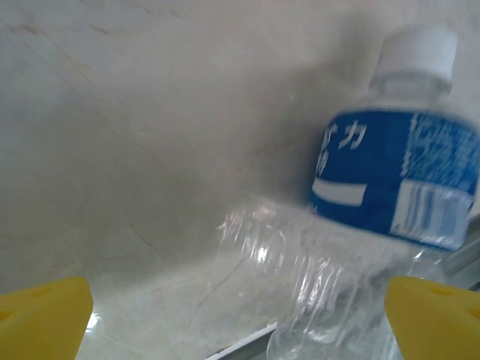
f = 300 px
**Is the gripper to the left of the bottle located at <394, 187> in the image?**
yes

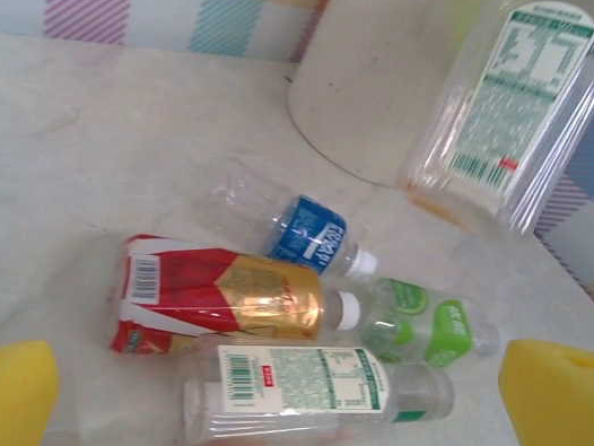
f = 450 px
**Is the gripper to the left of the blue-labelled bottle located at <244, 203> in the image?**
no

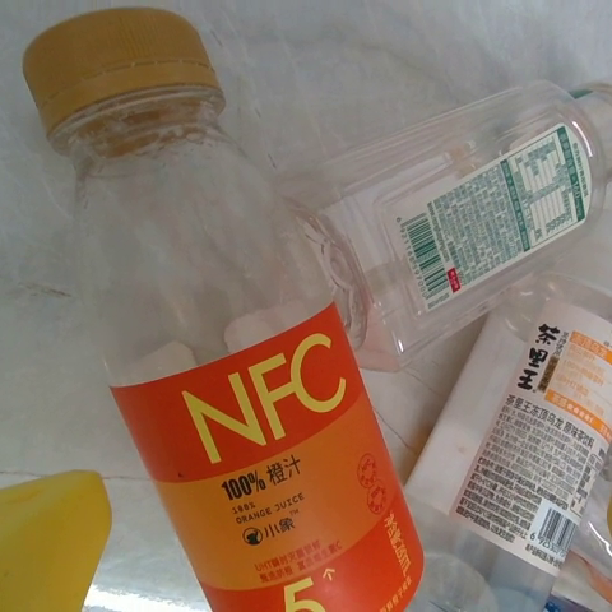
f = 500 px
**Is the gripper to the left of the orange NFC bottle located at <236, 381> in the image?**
no

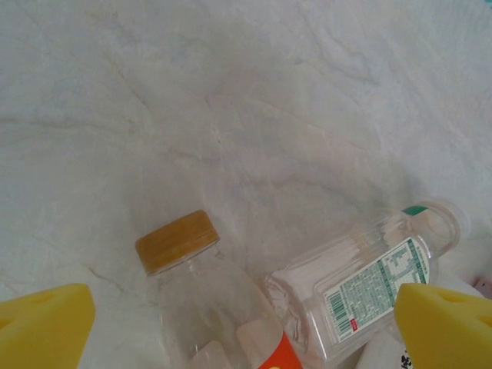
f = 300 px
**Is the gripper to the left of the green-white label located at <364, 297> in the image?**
yes

